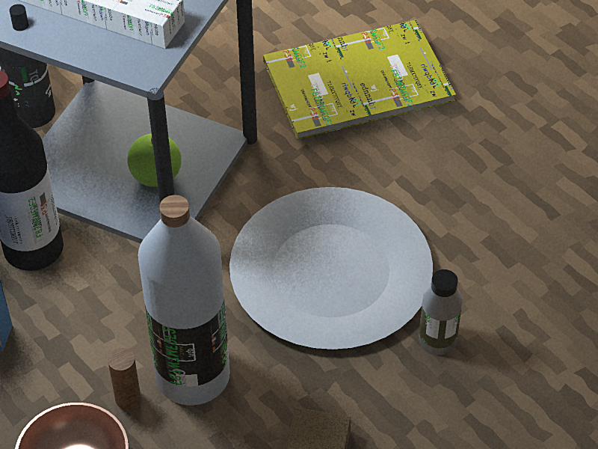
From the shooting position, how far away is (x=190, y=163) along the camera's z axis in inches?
77.17

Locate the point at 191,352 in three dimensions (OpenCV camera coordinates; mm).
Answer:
(-119, 142, 1656)

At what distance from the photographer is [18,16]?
169.5 centimetres

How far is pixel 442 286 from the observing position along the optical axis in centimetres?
169.8

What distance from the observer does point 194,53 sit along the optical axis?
2104mm

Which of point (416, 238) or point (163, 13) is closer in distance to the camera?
point (163, 13)

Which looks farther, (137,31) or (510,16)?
(510,16)

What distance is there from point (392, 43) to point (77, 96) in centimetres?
44.5

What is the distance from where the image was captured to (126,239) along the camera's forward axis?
1895mm

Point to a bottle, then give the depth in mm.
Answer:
(185, 305), 1586 mm

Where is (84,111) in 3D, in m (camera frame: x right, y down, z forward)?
(-0.290, -0.152, 2.019)

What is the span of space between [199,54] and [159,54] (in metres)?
0.42

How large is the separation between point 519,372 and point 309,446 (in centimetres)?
27.8

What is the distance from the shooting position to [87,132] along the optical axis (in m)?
2.00

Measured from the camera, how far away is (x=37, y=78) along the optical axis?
195.3 cm

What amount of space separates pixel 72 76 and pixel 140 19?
1.395 ft

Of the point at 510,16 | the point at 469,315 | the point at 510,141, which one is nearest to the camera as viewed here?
the point at 469,315

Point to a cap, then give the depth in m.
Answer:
(19,17), 1.697 m

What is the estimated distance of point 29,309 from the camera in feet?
6.00
